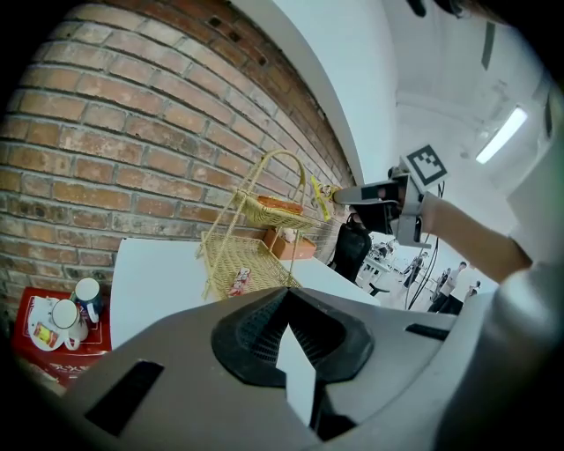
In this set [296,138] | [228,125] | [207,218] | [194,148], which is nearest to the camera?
[194,148]

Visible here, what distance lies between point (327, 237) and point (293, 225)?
121.6 centimetres

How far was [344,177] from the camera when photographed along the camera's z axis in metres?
1.040

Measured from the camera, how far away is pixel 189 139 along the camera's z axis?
0.862 feet

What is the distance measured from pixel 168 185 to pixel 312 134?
0.616m

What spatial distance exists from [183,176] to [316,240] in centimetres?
109.8

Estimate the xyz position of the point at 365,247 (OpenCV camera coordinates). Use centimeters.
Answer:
(59.9, 17.5, 89.1)

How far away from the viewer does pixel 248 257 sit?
0.413m

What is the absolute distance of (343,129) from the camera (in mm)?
543

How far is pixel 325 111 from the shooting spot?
478 millimetres

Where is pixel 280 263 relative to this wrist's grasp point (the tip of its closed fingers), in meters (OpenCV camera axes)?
(-0.019, 0.070, 0.288)

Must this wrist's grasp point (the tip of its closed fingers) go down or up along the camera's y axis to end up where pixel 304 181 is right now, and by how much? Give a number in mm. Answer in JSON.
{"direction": "up", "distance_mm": 162}

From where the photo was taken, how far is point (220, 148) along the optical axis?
13.03 inches

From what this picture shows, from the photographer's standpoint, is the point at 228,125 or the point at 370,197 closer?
the point at 370,197

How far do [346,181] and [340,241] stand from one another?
56.3 cm

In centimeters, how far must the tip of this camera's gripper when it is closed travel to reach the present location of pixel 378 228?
22.0

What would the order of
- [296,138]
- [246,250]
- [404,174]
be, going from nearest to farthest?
[404,174], [246,250], [296,138]

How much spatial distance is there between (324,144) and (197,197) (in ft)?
2.219

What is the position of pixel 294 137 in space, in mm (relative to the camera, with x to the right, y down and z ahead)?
(43, -360, 501)

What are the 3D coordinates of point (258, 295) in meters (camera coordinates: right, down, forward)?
(-0.019, 0.053, 0.090)

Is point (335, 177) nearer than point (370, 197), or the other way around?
point (370, 197)

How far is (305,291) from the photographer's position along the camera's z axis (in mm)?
101

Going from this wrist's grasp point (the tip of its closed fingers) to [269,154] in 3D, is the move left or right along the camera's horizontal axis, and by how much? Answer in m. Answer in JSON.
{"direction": "left", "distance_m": 0.038}

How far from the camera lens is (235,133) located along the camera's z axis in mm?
339

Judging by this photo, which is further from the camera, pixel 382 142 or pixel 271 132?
pixel 382 142

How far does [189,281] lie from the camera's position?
0.248 m

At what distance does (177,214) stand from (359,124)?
0.902m
